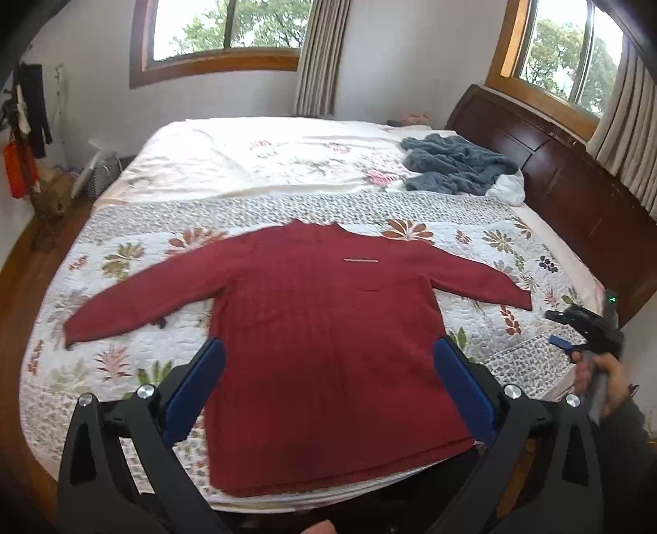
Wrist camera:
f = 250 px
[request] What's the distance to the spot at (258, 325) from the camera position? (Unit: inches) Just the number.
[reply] 17.3
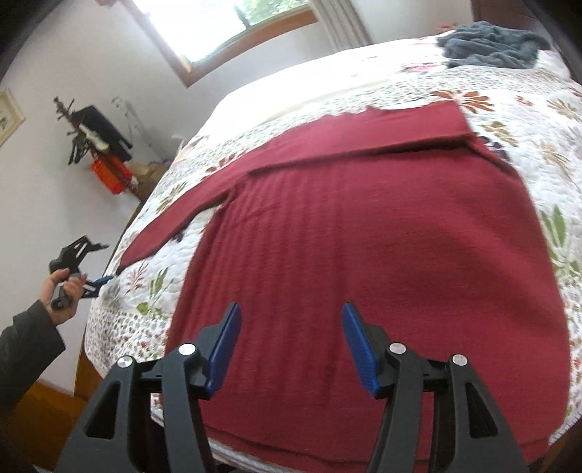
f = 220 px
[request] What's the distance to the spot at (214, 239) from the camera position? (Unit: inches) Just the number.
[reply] 13.6
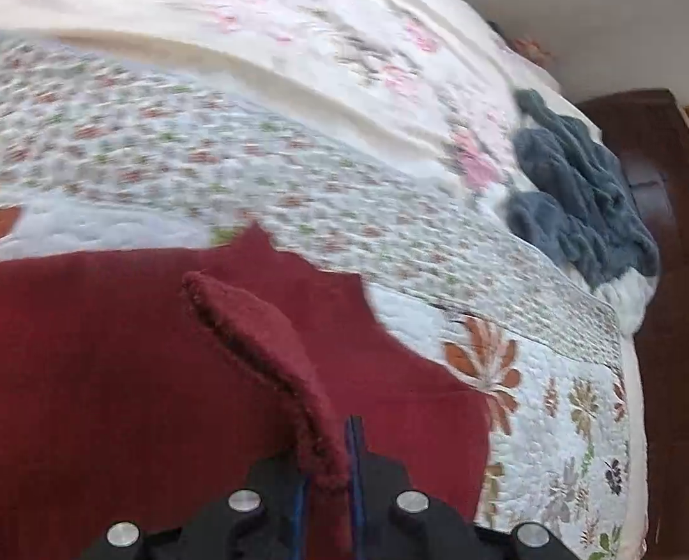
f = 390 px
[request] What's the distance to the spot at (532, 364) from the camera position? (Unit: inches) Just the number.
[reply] 21.5
